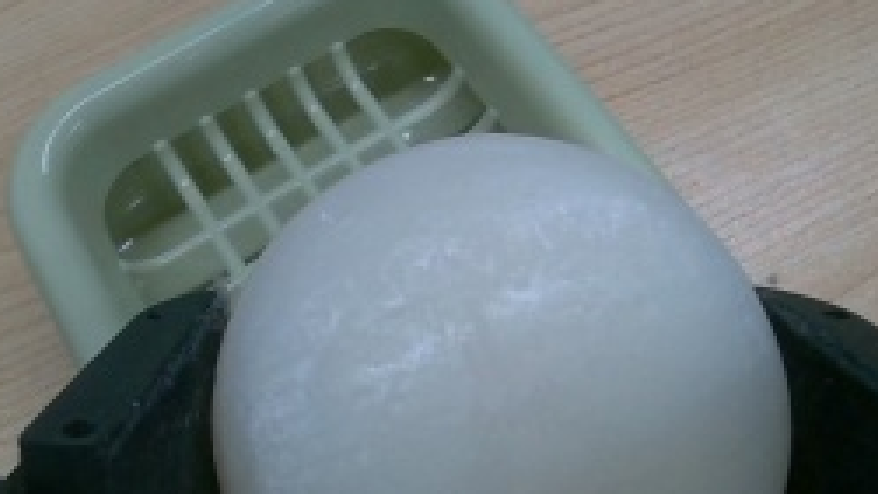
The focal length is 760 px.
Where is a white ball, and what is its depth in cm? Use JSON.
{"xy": [505, 415], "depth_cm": 6.8}
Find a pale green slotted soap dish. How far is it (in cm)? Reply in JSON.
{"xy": [376, 57], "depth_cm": 13.7}
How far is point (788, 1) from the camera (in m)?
0.162
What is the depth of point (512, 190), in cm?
7.7
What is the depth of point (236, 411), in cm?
7.6
